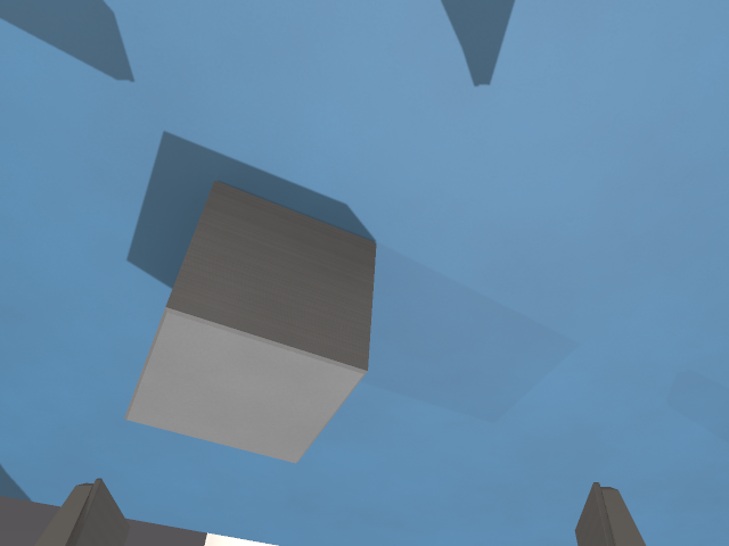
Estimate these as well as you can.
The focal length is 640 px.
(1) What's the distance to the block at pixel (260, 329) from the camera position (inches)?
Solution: 7 in.
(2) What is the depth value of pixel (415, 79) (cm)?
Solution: 18 cm.
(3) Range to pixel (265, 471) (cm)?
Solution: 33 cm.
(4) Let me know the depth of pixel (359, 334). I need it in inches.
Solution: 7 in.
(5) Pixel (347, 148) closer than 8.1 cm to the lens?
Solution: No.
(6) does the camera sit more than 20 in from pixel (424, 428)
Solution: No.
